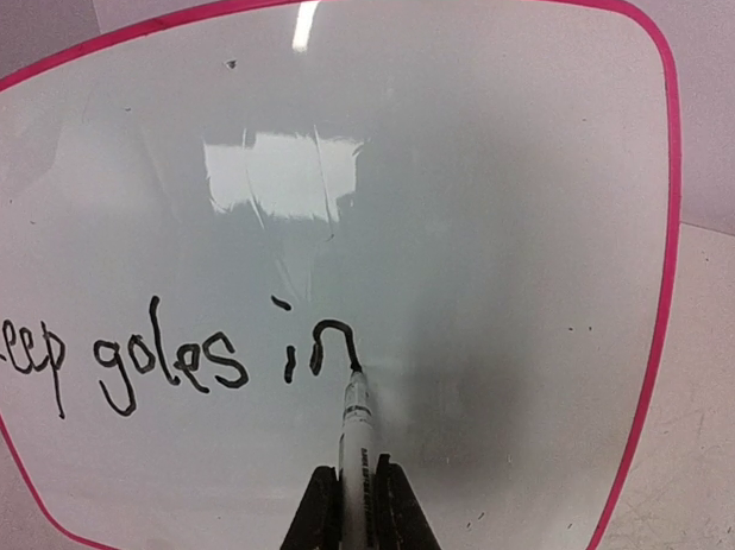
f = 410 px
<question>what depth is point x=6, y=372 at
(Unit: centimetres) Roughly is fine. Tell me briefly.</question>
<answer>Close to 16 centimetres.</answer>
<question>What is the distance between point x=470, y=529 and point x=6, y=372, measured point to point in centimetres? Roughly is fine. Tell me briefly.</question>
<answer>roughly 25 centimetres</answer>
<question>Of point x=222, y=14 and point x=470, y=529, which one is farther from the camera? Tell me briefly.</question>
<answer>Point x=470, y=529 is more distant.</answer>
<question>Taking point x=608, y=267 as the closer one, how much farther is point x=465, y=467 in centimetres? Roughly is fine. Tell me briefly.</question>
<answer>Point x=465, y=467 is farther by 2 centimetres.</answer>
